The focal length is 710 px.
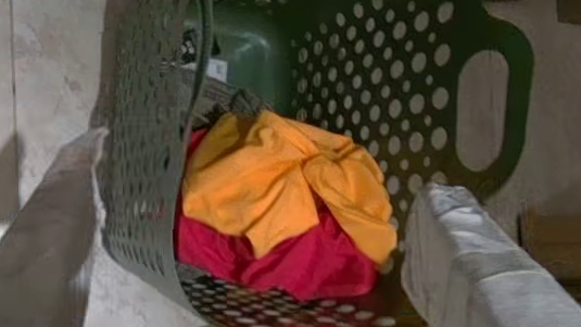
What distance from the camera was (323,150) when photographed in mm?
688

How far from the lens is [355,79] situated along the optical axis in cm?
75.5

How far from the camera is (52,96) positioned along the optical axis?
0.733 metres

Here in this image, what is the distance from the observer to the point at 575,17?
1082 mm

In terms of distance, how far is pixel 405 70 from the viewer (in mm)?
697

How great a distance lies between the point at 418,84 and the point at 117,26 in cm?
33.3

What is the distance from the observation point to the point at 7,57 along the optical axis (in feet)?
2.341

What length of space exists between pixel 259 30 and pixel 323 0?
3.59 inches

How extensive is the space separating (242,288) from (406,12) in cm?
30.1

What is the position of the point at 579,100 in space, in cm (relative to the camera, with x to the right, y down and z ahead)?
(41.8, -9.0, 111.5)

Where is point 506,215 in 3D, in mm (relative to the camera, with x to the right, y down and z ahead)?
(296, 75, 1032)

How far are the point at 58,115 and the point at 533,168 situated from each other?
67.7 centimetres

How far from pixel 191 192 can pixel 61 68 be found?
232 mm

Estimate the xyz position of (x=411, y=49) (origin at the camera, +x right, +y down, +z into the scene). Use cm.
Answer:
(10.8, -10.5, 69.1)

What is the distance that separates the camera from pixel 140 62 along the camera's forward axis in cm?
61.7

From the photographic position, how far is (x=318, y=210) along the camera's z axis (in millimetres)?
661

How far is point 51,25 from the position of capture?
742mm

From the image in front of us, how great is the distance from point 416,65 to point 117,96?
0.959 feet
